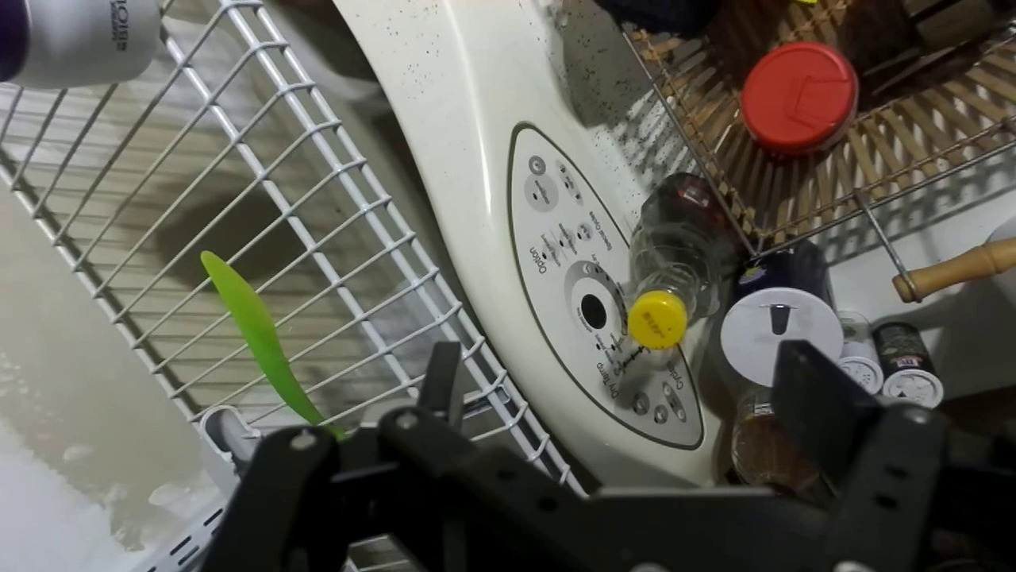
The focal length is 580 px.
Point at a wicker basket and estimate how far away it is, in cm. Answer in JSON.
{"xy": [933, 124], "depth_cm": 42.1}
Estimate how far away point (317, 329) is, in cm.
66.9
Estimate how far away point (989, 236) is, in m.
0.47
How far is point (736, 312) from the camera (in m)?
0.44
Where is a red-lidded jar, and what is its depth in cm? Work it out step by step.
Location: (798, 96)
Opposite edges: (800, 42), (800, 154)
Size in pixels = 154 − 42 = 112 px
Physical size ≈ 6.9 cm
Depth = focal length × physical size / size in pixels = 580 × 6.9 / 112 = 35.7 cm
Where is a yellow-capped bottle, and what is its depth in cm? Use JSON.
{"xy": [683, 241], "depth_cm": 42.1}
